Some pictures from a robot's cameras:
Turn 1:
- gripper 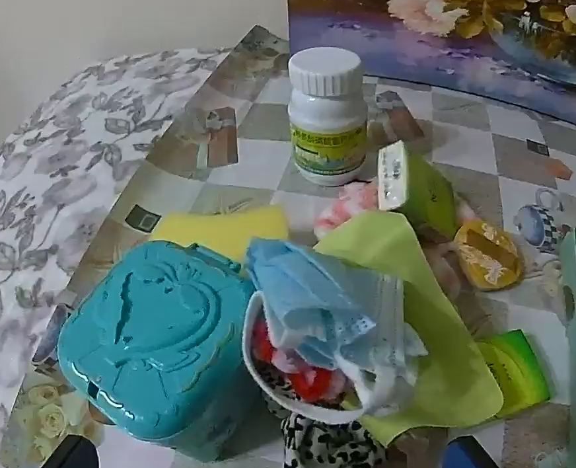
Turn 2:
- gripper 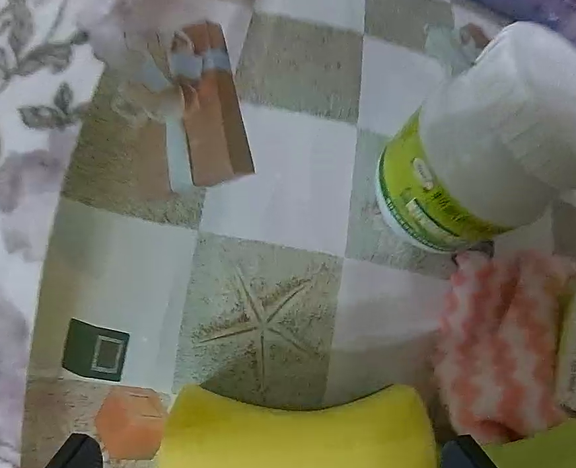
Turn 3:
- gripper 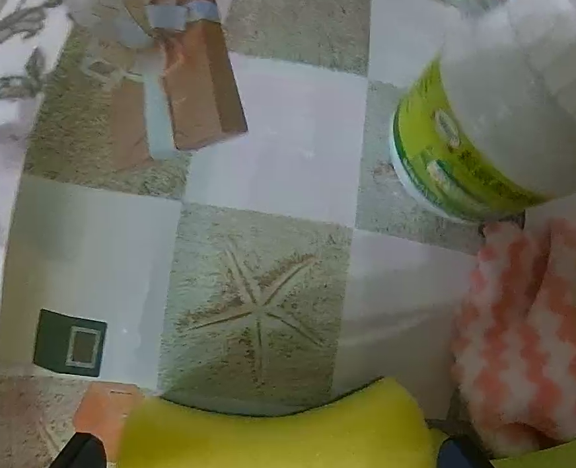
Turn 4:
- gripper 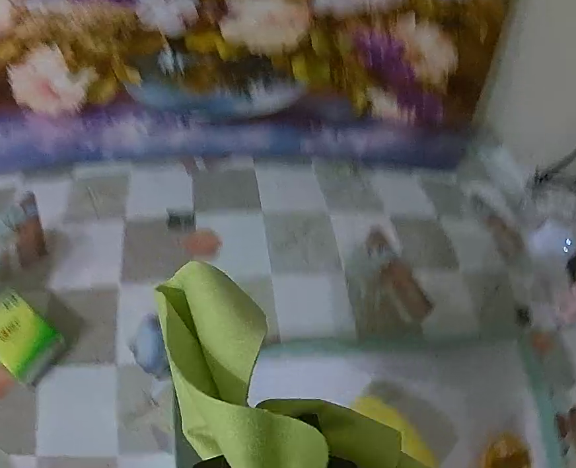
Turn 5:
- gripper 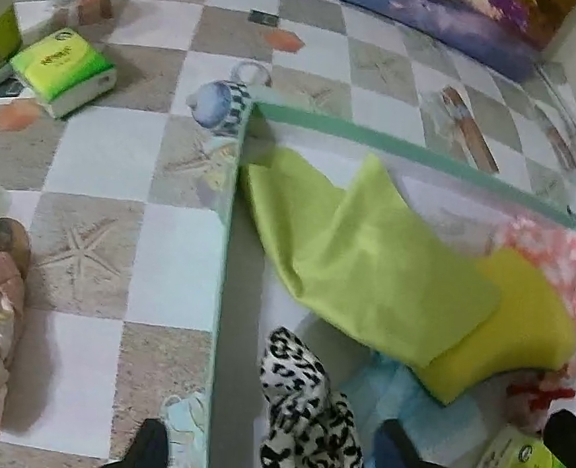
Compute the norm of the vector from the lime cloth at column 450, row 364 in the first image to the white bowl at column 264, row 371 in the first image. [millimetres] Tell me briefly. Around 95 mm.
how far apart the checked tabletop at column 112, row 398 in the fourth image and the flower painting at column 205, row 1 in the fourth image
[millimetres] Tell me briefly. Just about 329 mm.
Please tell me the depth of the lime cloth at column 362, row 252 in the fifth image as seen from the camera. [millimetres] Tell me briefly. Roughly 212 mm from the viewpoint.
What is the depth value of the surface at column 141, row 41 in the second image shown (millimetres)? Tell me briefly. Around 168 mm.
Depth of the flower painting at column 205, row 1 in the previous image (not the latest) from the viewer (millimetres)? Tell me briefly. Close to 309 mm.
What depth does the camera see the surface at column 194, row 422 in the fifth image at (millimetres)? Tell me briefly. Looks like 169 mm.
